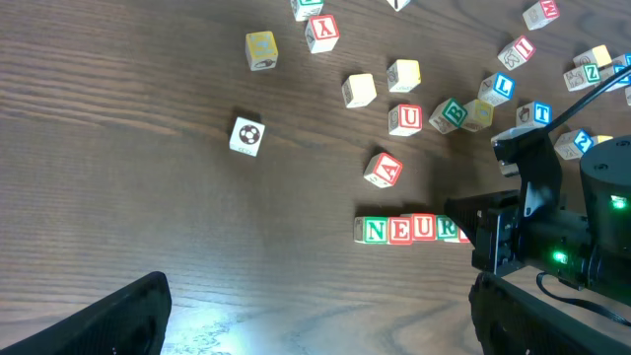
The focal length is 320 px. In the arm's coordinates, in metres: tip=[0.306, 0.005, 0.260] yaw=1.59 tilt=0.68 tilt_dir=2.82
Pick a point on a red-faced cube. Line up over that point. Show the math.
Red-faced cube: at (406, 113)
Going straight down, the gripper lands at: (253, 250)
Gap right in the picture ≈ 0.173 m
Gap up in the picture ≈ 0.164 m
Picture right, in the arm's axes = (cos(yaw), sin(yaw)) = (cos(1.59), sin(1.59)) = (-0.019, 1.000)
Picture up, in the arm's axes = (-sin(yaw), cos(yaw)) = (-1.000, -0.019)
Move = gap right * picture right + gap up * picture up = 0.173 * (-0.019, 1.000) + 0.164 * (-1.000, -0.019) = (-0.167, 0.170) m
Goal = tip + move = (0.306, 0.005) + (-0.167, 0.170) = (0.139, 0.175) m
Distance to move = sqrt((-0.167)^2 + 0.170^2) = 0.238 m
Lined up before moving (within 0.02 m)? 0.238 >= 0.02, so no
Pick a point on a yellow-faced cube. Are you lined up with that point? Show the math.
Yellow-faced cube: at (261, 49)
Going straight down, the gripper lands at: (253, 250)
Gap right in the picture ≈ -0.003 m
Gap up in the picture ≈ 0.220 m
Picture right, in the arm's axes = (cos(yaw), sin(yaw)) = (cos(1.59), sin(1.59)) = (-0.019, 1.000)
Picture up, in the arm's axes = (-sin(yaw), cos(yaw)) = (-1.000, -0.019)
Move = gap right * picture right + gap up * picture up = -0.003 * (-0.019, 1.000) + 0.220 * (-1.000, -0.019) = (-0.220, -0.007) m
Goal = tip + move = (0.306, 0.005) + (-0.220, -0.007) = (0.086, -0.002) m
Distance to move = sqrt((-0.220)^2 + (-0.007)^2) = 0.220 m
Lined up (within 0.02 m)? 0.220 >= 0.02, so no
